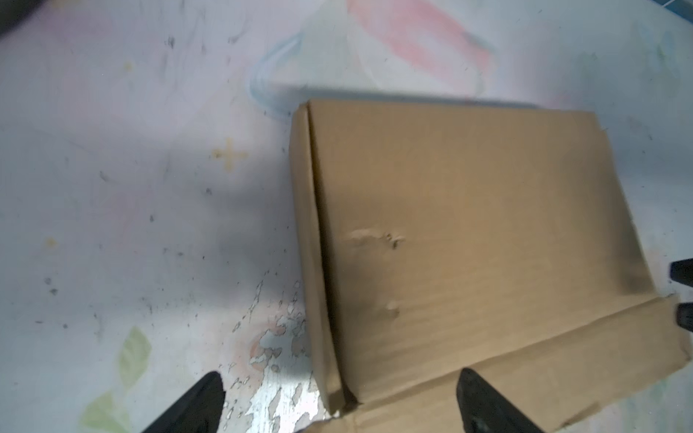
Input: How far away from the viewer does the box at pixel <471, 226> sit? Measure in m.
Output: I'd estimate 0.167 m.
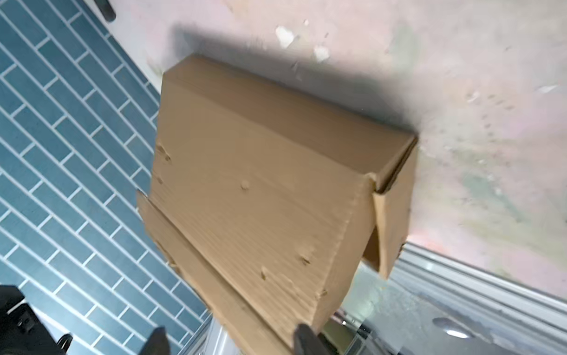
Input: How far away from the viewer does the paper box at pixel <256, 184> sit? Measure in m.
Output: I'd estimate 0.254 m.
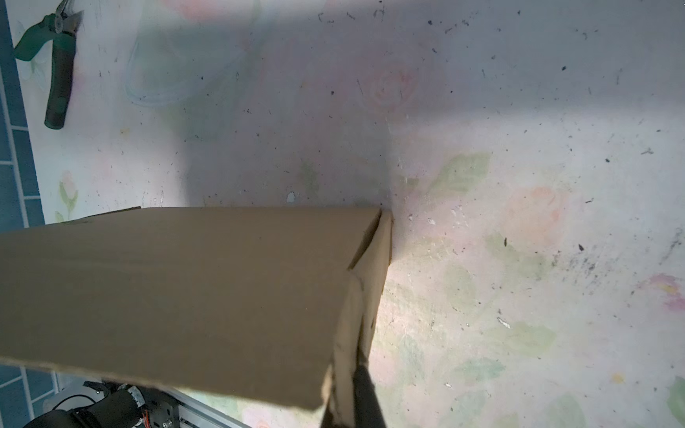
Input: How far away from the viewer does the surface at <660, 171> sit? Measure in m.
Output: I'd estimate 0.172 m.
